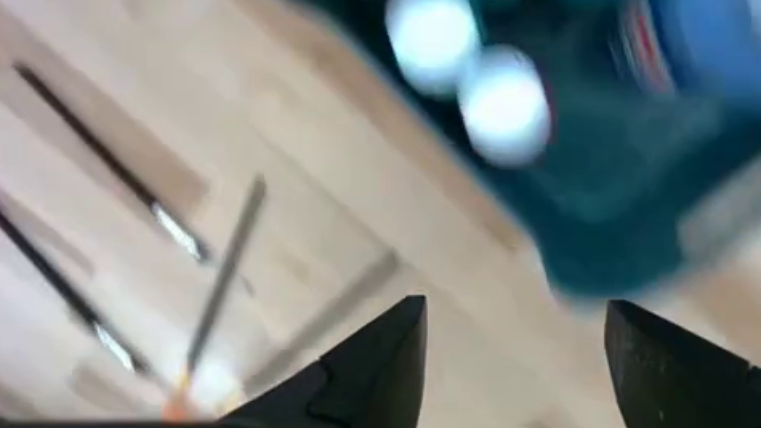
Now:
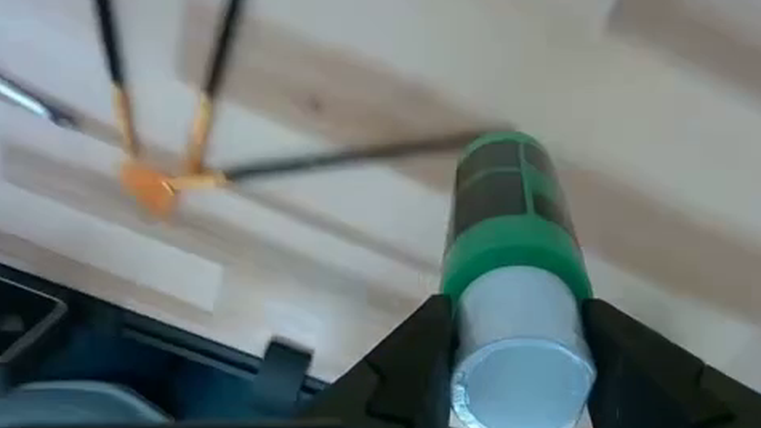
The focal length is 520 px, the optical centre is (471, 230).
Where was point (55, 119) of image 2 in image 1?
[130, 366]
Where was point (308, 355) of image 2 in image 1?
out of view
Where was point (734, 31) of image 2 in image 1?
out of view
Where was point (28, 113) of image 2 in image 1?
[112, 354]
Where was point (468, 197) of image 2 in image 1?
out of view
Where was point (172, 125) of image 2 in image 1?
[210, 397]
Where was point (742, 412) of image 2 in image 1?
on the gripper
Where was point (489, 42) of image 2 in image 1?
[438, 427]
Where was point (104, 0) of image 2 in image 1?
[206, 321]
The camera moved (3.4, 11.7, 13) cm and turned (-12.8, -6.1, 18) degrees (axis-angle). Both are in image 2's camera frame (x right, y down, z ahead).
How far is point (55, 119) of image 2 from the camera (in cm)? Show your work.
Match in image 1: (130, 366)
Lens distortion: small
Without the rotation = (130, 366) rotated by (12.8, 6.1, -18) degrees = (252, 324)
Disparity in y = 324 − 119 = 205 px
Pixels from centre = 324 − 230 = 94 px
Depth = (focal length × move down − pixels from centre × move ahead) ÷ disparity = (520 × 11.7 − 94 × 13) ÷ 205 = (6084 − 1222) ÷ 205 = 4862 ÷ 205 = 23.7 cm
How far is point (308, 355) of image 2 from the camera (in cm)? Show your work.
Match in image 1: out of view, so can't triangulate
Estimated depth ≈ 29.1 cm
